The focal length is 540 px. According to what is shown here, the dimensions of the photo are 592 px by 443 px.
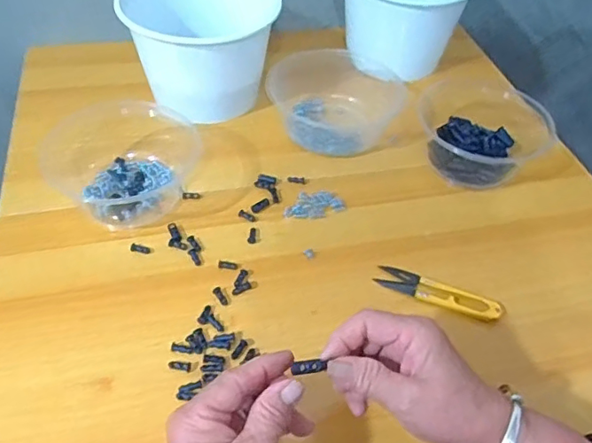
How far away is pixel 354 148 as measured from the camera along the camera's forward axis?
56.4 cm

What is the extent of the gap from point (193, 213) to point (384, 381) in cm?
25.4

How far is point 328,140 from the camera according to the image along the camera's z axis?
0.568 meters

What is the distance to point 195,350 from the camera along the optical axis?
40.5 cm

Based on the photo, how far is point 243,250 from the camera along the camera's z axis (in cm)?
47.0

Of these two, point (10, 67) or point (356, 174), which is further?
point (10, 67)

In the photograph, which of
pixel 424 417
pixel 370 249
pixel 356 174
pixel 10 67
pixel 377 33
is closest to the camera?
pixel 424 417

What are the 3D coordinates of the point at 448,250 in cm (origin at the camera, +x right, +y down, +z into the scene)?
(13.6, 2.6, 48.4)

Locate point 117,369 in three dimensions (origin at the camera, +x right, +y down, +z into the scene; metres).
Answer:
(-0.129, 0.108, 0.394)

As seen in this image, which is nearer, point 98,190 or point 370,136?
point 98,190

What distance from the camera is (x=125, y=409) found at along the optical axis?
37.5 cm

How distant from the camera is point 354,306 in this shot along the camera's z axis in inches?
17.30

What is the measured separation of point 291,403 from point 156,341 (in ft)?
0.471

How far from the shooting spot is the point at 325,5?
70.1 cm

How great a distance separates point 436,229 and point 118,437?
314 millimetres

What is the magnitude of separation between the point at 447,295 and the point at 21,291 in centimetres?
34.2

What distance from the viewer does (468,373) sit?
30.8cm

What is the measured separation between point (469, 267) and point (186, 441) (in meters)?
0.293

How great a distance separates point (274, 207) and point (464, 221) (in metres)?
0.178

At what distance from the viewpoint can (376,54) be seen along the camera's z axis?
25.27 inches

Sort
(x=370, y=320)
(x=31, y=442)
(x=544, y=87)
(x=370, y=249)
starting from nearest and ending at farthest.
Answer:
(x=370, y=320)
(x=31, y=442)
(x=370, y=249)
(x=544, y=87)

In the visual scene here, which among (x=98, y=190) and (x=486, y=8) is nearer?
(x=98, y=190)

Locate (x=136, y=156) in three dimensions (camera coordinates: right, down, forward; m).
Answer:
(-0.150, -0.062, 0.513)
